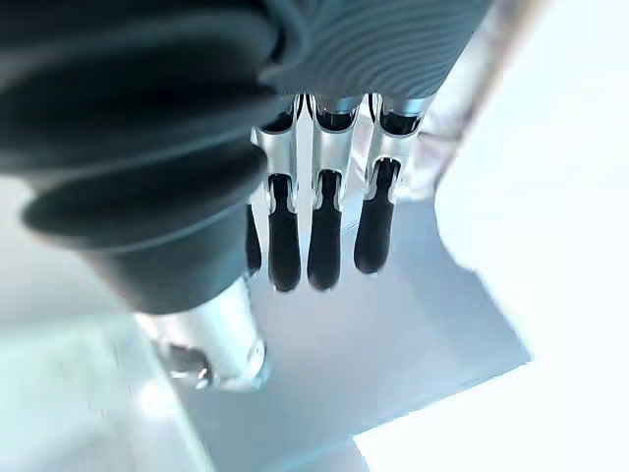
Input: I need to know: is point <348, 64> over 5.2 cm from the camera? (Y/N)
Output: Y
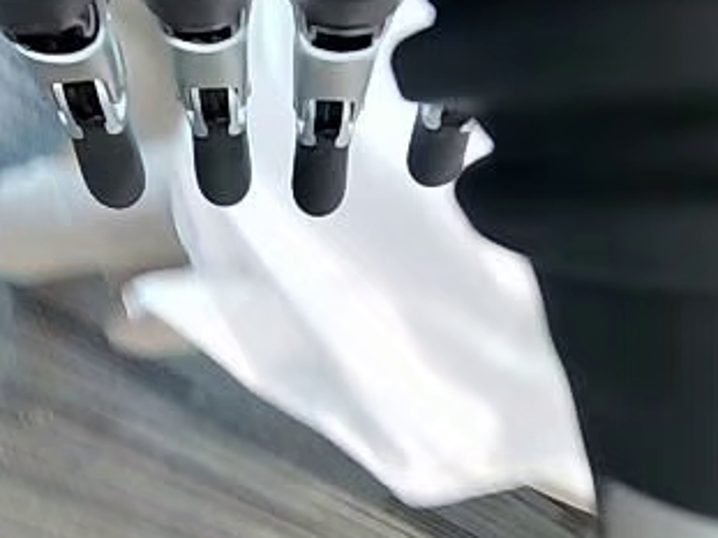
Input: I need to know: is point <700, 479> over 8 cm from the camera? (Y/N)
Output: N
